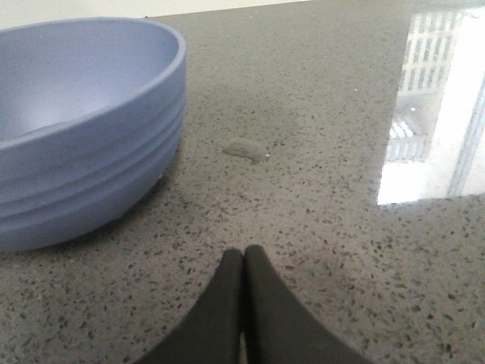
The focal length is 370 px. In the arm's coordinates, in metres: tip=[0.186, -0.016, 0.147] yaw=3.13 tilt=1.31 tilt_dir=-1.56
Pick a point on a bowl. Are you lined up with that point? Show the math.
Bowl: at (93, 87)
Where the gripper would land, going straight down: (256, 329)
Error right in the picture ≈ -0.085 m
Error up in the picture ≈ 0.132 m
Picture right, in the arm's axes = (cos(yaw), sin(yaw)) = (cos(3.13), sin(3.13)) = (-1.000, 0.012)
Picture up, in the arm's axes = (-sin(yaw), cos(yaw)) = (-0.012, -1.000)
Move = error right × picture right + error up × picture up = -0.085 × (-1.000, 0.012) + 0.132 × (-0.012, -1.000) = (0.083, -0.133) m
Target = tip + move = (0.186, -0.016) + (0.083, -0.133) = (0.269, -0.149) m
Distance to move = √(0.083² + (-0.133)²) = 0.157 m
Lined up (within 0.02 m)? 0.157 ≥ 0.02, so no
